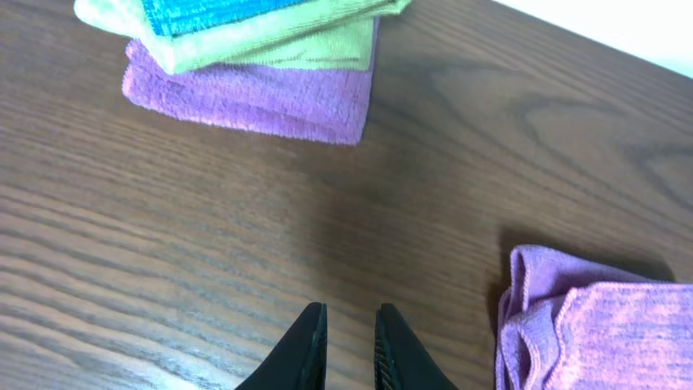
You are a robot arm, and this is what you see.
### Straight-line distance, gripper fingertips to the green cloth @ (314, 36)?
177 mm

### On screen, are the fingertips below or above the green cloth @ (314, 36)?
below

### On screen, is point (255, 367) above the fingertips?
no

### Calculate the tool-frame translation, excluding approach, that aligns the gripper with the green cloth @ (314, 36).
21 mm to the left and 66 mm up

